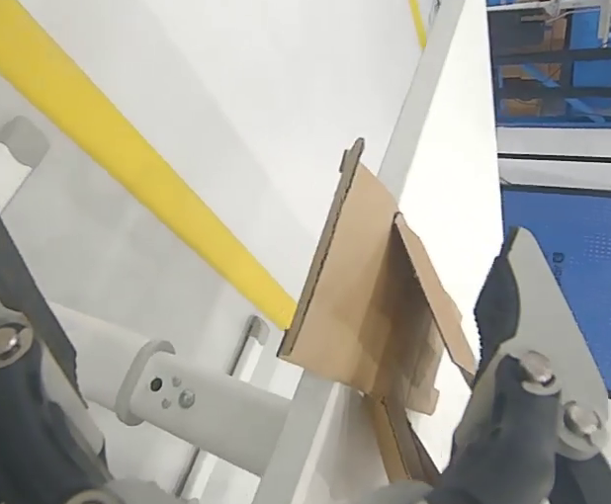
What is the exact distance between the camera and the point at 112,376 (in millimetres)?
350

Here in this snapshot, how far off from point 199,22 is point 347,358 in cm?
92.0

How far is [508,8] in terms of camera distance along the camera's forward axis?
2245mm

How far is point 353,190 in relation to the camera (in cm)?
17.4

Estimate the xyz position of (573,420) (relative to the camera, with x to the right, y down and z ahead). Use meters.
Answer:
(0.048, 0.030, 0.088)

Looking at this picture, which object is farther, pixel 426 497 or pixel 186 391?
pixel 186 391

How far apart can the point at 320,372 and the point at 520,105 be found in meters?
3.60

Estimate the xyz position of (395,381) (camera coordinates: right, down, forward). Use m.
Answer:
(0.042, 0.061, 0.230)

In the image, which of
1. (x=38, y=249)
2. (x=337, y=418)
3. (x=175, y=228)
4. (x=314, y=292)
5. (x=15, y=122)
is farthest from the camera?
(x=175, y=228)

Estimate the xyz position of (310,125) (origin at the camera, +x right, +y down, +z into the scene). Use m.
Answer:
(0.016, -0.375, 1.381)

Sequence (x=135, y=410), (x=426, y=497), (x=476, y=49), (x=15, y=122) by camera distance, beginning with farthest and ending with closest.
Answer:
(x=15, y=122)
(x=135, y=410)
(x=476, y=49)
(x=426, y=497)

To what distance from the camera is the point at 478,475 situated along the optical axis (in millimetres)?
73

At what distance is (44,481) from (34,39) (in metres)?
0.75

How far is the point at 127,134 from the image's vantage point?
80.0 centimetres

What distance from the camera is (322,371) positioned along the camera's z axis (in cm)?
17.4

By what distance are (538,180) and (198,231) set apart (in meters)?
3.75

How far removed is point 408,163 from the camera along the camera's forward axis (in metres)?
0.22

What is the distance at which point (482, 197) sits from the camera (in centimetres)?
40.3

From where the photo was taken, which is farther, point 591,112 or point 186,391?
point 591,112

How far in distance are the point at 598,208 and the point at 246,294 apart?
360.1 centimetres

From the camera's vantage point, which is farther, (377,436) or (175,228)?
(175,228)

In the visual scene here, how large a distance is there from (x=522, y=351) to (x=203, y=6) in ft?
3.31

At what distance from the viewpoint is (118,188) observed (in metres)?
0.80
